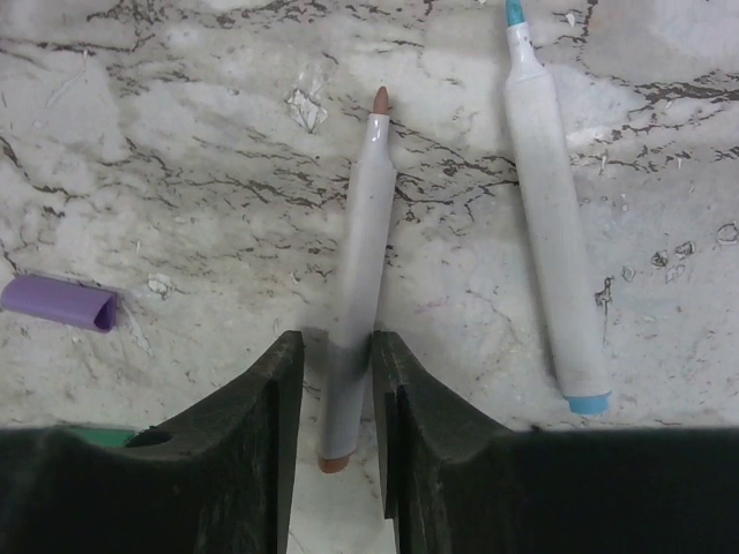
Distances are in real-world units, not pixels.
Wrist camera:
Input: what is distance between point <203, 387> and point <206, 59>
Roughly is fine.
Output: 4 in
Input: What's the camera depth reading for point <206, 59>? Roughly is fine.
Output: 5 in
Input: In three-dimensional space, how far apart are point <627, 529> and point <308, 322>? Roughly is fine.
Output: 5 in
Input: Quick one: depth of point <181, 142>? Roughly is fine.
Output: 6 in
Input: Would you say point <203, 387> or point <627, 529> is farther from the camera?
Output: Point <203, 387>
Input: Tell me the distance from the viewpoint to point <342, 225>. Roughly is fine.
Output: 6 in
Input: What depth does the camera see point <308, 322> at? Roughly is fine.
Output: 6 in
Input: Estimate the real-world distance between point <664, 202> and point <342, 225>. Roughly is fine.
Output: 3 in
